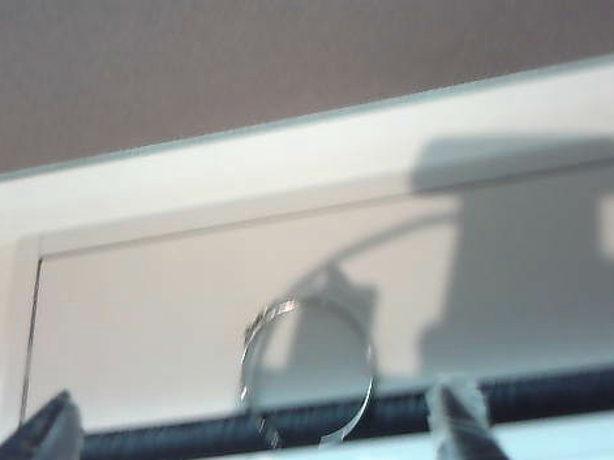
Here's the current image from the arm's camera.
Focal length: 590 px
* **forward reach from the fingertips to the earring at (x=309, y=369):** 10 cm
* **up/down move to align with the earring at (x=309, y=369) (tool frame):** down 12 cm
